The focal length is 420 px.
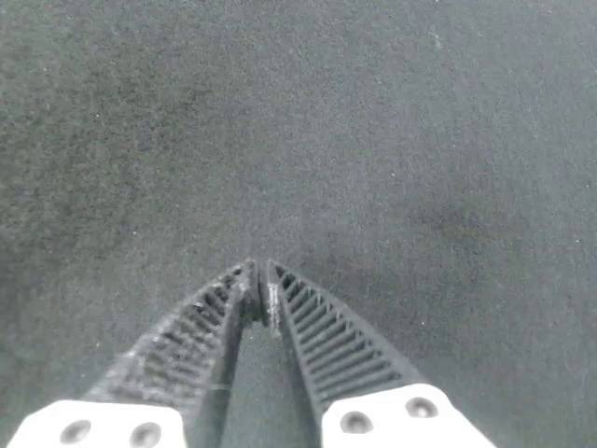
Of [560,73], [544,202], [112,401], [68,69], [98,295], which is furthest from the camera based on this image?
[560,73]

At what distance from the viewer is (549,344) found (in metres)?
0.193

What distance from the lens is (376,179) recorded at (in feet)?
0.657

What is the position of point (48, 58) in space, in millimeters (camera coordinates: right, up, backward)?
(-112, 72, -183)

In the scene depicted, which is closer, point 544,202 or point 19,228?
point 19,228

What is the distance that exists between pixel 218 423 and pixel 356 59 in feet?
0.612

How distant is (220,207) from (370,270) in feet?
0.232

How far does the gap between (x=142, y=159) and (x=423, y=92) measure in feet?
0.475

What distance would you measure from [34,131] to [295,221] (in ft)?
0.372

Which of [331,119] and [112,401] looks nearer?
[112,401]

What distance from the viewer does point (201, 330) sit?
0.103 meters

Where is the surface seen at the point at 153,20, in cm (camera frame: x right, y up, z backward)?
(-7.2, 9.7, -20.1)

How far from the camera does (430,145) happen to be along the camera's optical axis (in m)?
0.213

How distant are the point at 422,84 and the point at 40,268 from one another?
19.6 centimetres

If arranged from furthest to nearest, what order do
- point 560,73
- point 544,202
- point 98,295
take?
point 560,73 > point 544,202 > point 98,295

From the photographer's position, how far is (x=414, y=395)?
0.267 ft

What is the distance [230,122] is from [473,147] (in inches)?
4.88

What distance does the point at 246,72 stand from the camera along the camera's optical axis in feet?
0.666

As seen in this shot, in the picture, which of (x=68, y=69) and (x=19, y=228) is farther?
(x=68, y=69)

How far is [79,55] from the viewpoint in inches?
7.36

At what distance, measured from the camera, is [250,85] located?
0.660 feet

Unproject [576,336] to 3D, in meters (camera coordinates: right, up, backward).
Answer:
(0.127, -0.052, -0.198)

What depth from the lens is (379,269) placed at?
187 mm
